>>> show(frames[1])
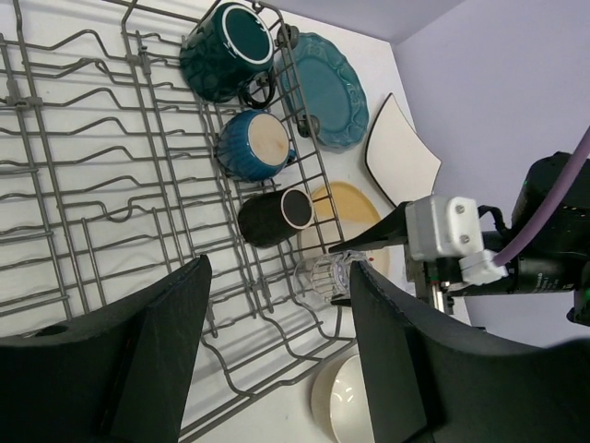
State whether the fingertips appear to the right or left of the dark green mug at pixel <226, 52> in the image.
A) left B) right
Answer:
B
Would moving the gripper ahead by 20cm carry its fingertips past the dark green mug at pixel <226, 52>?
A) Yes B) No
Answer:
B
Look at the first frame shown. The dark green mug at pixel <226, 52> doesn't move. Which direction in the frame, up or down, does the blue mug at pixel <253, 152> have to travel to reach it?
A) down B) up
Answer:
B
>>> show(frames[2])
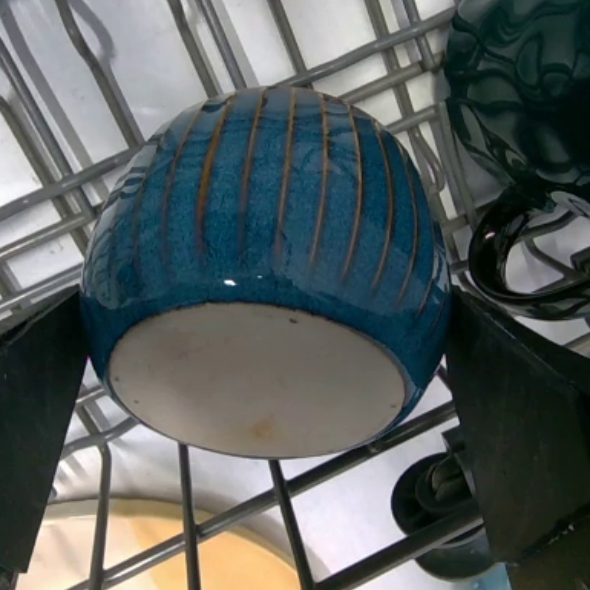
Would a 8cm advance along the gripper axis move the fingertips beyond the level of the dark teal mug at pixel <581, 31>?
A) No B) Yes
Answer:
B
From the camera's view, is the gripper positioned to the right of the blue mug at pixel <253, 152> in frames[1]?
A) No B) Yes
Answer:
B
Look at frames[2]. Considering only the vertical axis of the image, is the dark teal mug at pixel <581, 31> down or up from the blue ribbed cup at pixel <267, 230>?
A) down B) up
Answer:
B
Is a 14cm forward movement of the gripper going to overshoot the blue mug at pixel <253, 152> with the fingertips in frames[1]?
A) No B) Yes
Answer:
A
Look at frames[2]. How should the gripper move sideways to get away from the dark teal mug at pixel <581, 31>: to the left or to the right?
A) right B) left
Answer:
B
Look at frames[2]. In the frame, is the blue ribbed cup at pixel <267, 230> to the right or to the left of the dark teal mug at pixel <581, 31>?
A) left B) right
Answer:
A
